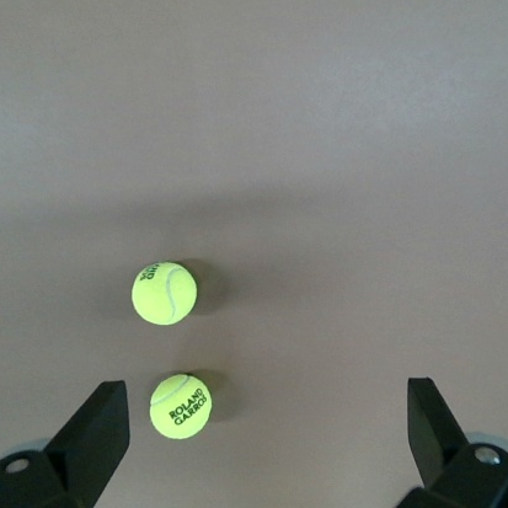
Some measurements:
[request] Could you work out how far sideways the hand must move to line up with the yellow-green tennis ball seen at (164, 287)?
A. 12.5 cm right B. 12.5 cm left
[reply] B.
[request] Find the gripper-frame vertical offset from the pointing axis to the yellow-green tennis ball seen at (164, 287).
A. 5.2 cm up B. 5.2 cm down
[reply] B.
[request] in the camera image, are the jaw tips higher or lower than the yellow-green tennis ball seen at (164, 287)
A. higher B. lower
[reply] B.
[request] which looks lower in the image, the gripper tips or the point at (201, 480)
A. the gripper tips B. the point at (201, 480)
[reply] B.
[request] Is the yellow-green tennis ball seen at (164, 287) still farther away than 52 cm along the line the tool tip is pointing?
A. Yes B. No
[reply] B.
